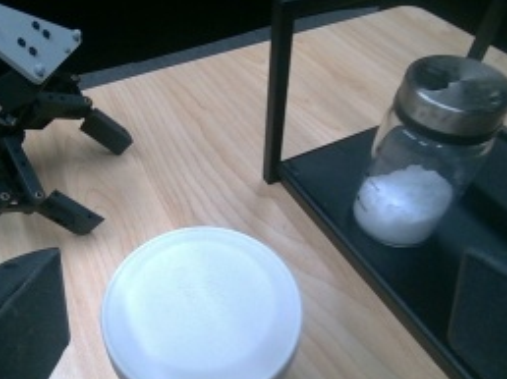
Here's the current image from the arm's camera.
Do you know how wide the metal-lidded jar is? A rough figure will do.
2 inches
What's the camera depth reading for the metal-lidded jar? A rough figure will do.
9 inches
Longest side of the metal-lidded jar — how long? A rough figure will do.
5 inches
